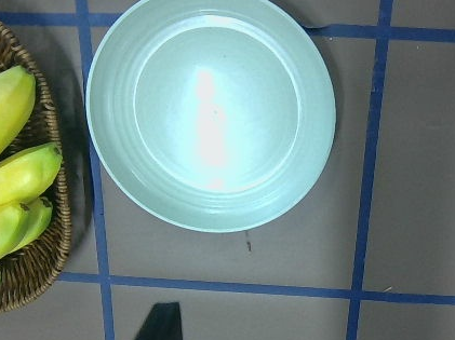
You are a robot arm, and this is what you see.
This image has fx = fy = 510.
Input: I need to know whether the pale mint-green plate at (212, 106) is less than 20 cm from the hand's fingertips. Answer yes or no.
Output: No.
